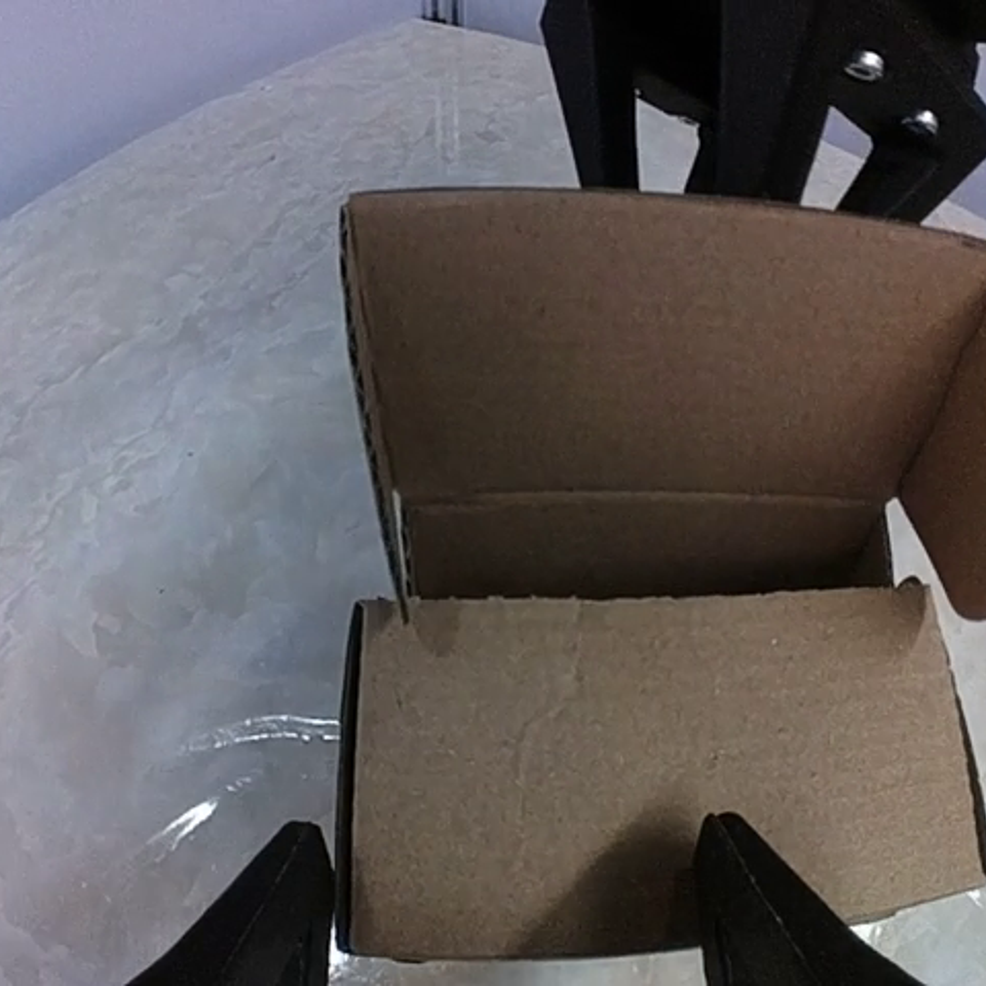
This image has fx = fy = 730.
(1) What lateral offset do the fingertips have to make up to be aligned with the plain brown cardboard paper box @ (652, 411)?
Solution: right by 2.3 centimeters
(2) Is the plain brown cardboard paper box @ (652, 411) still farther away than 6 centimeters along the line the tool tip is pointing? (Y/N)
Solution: N
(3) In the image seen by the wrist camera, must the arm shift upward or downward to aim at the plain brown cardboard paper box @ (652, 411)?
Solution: up
